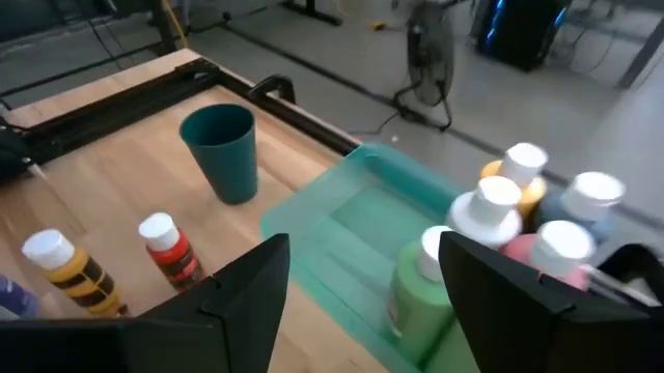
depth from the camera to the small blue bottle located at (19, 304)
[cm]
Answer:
31.1 centimeters.
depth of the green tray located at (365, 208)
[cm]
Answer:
42.8 centimeters.
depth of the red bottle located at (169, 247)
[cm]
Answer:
29.1 centimeters.
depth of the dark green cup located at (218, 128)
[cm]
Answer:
40.9 centimeters.
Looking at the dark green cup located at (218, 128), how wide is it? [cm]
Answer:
About 7.3 centimeters.
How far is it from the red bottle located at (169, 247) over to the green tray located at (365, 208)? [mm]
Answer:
About 229 millimeters apart.
